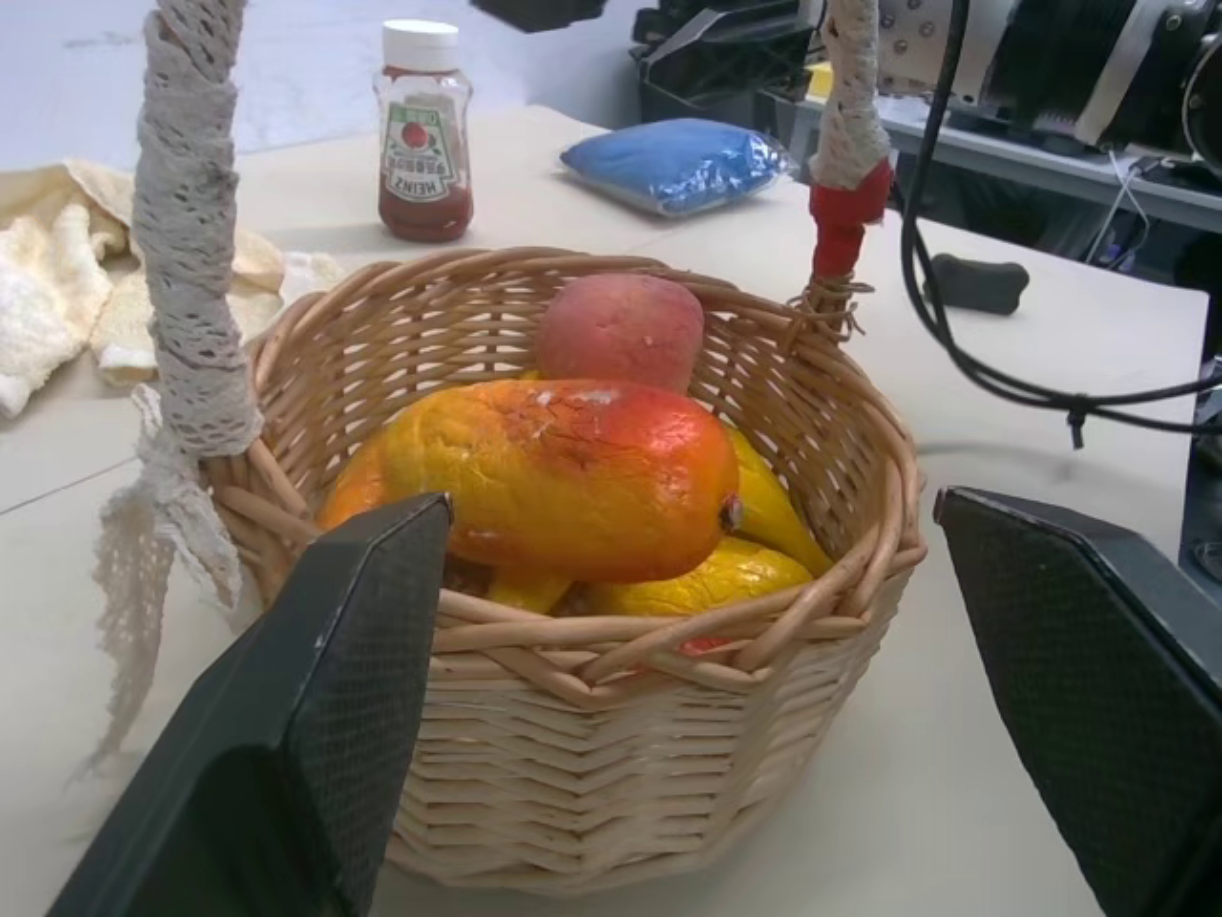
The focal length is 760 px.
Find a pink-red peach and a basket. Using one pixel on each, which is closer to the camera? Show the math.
Pink-red peach: at (613, 325), depth ≈ 25.8 cm
Basket: at (592, 755), depth ≈ 14.8 cm
Compare the depths: 14.8 < 25.8
Answer: basket
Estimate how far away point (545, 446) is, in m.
0.196
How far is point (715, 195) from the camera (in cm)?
64.2
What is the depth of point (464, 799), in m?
0.163
